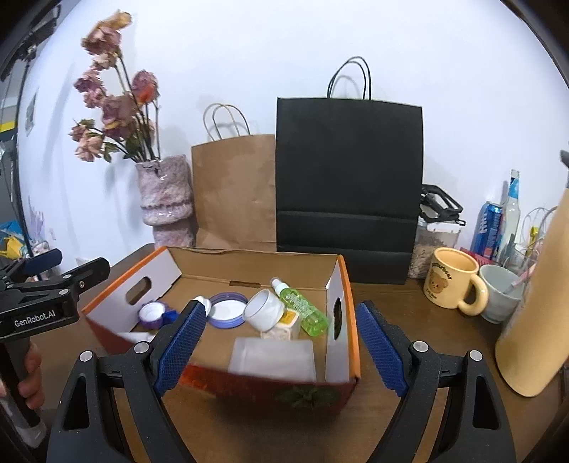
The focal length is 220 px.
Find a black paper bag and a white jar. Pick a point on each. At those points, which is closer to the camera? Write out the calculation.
Black paper bag: pixel (349, 188), depth ≈ 33.8 cm
White jar: pixel (265, 308), depth ≈ 22.8 cm
Compare the depths: 22.8 < 33.8
Closer: white jar
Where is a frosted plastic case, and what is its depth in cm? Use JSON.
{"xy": [273, 357], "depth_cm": 19.3}
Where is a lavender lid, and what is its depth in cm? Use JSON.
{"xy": [228, 309], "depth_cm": 31.1}
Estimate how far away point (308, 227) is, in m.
0.37
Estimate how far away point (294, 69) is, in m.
0.36
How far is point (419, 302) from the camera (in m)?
0.31
